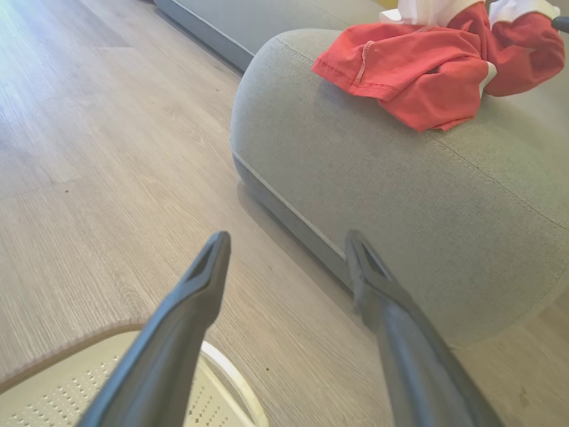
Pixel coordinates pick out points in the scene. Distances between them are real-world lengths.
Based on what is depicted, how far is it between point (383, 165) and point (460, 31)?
182 mm

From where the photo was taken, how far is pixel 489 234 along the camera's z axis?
1.071 ft

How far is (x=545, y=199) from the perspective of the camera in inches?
12.30

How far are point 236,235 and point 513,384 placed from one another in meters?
0.62

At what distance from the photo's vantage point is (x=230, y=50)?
1.10 metres

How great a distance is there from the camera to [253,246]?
1.935ft

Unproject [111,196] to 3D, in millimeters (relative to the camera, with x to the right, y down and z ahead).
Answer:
(-337, -33, 574)

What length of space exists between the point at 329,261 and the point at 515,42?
414 millimetres

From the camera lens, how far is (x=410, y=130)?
355 millimetres

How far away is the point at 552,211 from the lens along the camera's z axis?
308 millimetres

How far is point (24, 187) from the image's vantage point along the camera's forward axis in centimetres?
52.9

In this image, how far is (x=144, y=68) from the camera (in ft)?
3.16

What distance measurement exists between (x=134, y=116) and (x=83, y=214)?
356 millimetres

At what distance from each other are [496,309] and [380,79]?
0.33 meters

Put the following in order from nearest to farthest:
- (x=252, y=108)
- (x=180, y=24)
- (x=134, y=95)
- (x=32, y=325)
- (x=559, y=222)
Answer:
(x=559, y=222) → (x=32, y=325) → (x=252, y=108) → (x=134, y=95) → (x=180, y=24)

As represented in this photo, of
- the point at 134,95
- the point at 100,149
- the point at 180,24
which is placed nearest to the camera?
the point at 100,149

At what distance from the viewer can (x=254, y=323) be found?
1.585ft

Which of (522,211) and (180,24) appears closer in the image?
(522,211)

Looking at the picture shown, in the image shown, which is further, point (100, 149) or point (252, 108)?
point (100, 149)

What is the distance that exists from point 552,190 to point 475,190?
0.09m

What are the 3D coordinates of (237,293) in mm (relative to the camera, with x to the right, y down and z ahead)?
(-81, 138, 511)

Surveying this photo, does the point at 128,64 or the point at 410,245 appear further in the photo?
the point at 128,64

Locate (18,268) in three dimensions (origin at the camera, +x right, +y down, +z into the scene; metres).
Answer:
(-0.396, 0.082, 0.434)
